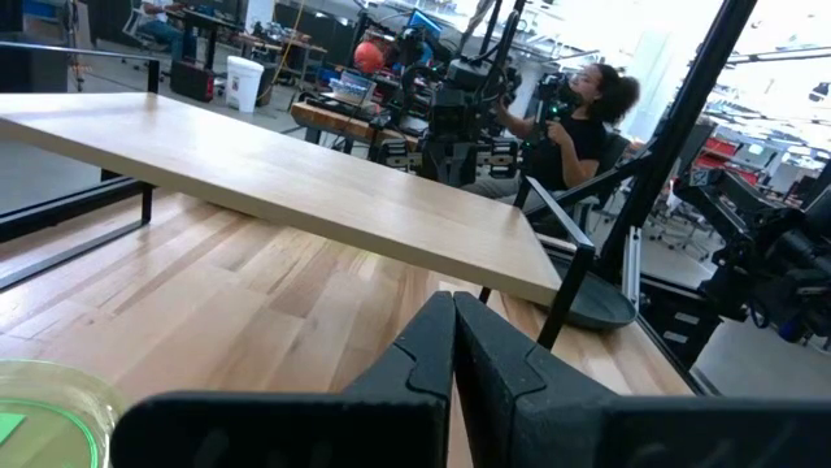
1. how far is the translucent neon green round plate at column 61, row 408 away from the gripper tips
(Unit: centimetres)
28.4 cm
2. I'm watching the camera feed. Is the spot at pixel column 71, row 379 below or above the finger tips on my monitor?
below
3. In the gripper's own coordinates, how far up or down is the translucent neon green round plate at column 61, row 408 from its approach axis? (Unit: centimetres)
down by 13.0 cm
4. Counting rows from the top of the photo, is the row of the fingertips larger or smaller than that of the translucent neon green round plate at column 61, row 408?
smaller
